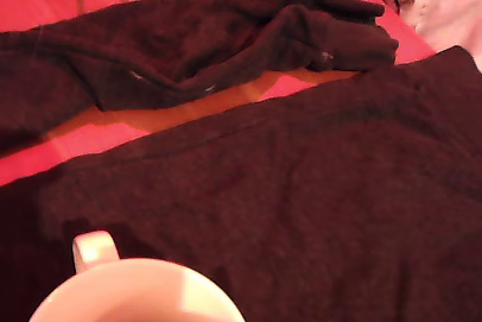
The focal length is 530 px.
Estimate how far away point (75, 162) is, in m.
0.304
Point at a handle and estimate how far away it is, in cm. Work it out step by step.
Position in the image: (93, 247)
Endpoints: (74, 255), (112, 242)
Size in the image = sqrt((112 - 74)**2 + (255 - 242)**2) = 40 px
Real size ~ 1.6 cm
Distance = focal length * real size / size in the image = 530 * 1.6 / 40 = 21.2 cm
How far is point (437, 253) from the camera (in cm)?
32.5
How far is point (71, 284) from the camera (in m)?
0.190
